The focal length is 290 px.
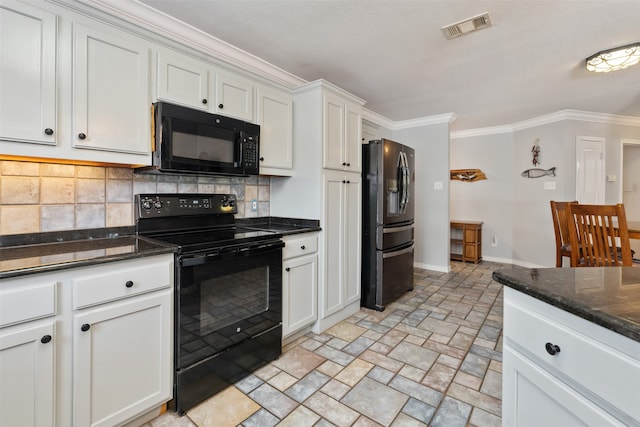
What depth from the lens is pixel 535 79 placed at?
119 inches

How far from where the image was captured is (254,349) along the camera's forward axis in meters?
1.96

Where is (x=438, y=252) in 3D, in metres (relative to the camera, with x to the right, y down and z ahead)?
(1.83, 0.60, 4.52)

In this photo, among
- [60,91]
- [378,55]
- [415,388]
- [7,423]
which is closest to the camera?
[7,423]

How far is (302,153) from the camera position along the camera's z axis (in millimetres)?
2604

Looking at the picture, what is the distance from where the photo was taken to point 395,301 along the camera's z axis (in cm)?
327

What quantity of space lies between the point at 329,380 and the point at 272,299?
0.65 meters

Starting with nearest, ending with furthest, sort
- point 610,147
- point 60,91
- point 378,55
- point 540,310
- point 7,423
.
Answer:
point 540,310
point 7,423
point 60,91
point 378,55
point 610,147

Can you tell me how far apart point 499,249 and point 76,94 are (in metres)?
5.84

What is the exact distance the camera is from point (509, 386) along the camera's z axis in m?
1.04

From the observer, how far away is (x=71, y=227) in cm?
172

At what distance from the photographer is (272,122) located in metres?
2.48

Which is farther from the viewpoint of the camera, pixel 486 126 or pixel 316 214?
pixel 486 126

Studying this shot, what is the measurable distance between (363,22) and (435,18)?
1.61ft

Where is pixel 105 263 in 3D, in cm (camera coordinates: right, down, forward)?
(-97, 23, 132)

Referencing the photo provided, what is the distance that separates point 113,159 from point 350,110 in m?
1.99

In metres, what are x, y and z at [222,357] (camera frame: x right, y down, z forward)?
(-0.59, 0.87, 1.77)

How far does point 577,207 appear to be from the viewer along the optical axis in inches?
96.5

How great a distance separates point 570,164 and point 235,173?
4.79 m

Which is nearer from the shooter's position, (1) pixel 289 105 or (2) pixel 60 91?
(2) pixel 60 91

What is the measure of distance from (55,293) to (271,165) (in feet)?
5.30

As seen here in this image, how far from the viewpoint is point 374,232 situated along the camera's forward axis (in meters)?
3.02

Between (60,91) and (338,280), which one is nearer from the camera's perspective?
(60,91)
